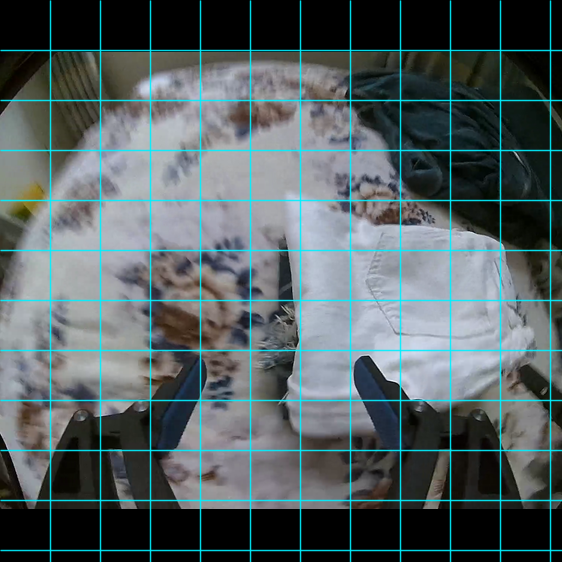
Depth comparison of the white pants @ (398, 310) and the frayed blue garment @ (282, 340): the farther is the frayed blue garment.
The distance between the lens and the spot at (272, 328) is 0.27 m.
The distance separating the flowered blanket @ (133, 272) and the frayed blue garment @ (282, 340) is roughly 0.23 m.
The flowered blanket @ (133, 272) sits 0.28 m from the camera.
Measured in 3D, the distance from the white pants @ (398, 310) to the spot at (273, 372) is 0.15 m.
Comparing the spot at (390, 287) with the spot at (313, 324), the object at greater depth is the spot at (390, 287).
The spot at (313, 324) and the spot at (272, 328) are 0.10 m apart.
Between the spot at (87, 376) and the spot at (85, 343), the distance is 0.05 m.
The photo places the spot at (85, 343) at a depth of 0.24 m.
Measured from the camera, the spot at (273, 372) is 0.25 m away.
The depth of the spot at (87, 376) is 0.22 m.
